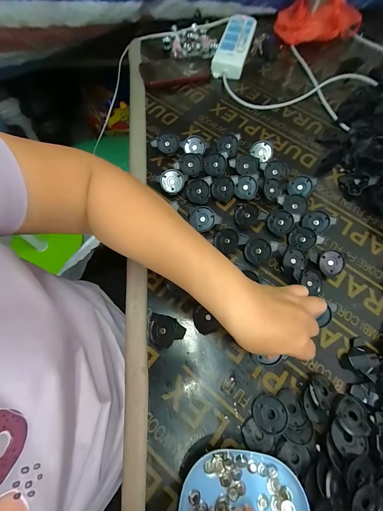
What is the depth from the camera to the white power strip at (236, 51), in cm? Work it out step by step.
Opposite edges: (241, 15), (220, 77)
Real size parallel to the image plane ≈ 17.2 cm
Apparent size = √((241 - 220)² + (77 - 15)²) = 65 px
Focal length ≈ 230 px
Depth = focal length × real size / apparent size = 230 × 17.2 / 65 = 60.9 cm
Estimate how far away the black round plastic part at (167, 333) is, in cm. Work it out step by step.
Opposite edges: (161, 314), (161, 350)
Real size parallel to the image plane ≈ 5.2 cm
Apparent size = 350 - 314 = 36 px
Depth = focal length × real size / apparent size = 230 × 5.2 / 36 = 33.2 cm
